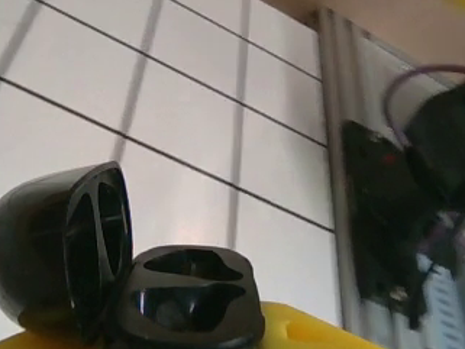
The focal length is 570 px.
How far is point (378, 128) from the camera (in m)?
0.625
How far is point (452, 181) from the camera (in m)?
0.430
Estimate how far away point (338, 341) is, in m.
0.076
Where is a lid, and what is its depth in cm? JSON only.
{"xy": [57, 239], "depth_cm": 6.9}
